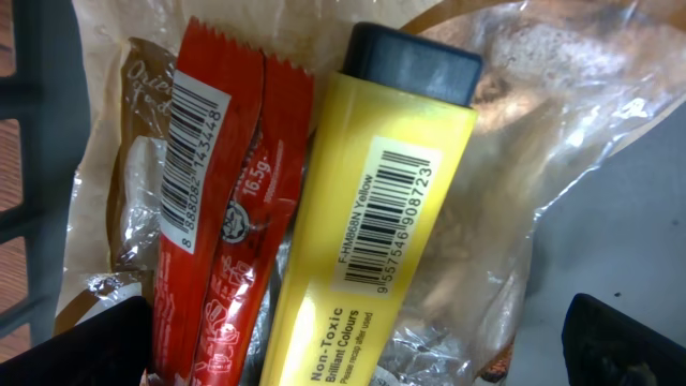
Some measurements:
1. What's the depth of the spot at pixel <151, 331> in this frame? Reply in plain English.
The spot at pixel <151, 331> has a depth from the camera of 82 millimetres.
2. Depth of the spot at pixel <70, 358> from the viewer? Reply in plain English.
The range from the camera to the spot at pixel <70, 358> is 62 millimetres.
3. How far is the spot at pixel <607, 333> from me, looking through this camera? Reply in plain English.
The camera sees the spot at pixel <607, 333> at a depth of 70 millimetres.
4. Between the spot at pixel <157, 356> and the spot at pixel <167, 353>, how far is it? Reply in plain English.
The estimated distance from the spot at pixel <157, 356> to the spot at pixel <167, 353> is 4 millimetres.
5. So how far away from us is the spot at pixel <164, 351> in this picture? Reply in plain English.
Measured from the camera, the spot at pixel <164, 351> is 79 millimetres away.
